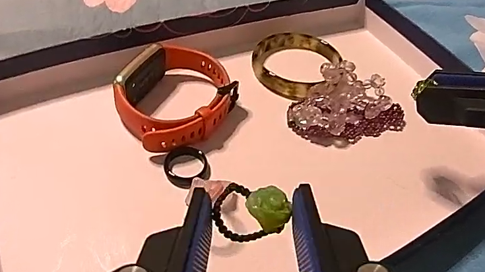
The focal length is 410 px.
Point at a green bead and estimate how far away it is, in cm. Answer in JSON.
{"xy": [269, 206], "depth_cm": 12.6}
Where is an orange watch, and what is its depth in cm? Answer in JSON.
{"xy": [159, 135], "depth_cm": 19.7}
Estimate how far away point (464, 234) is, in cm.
18.2
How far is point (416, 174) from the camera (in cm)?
21.2
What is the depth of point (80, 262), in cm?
15.6
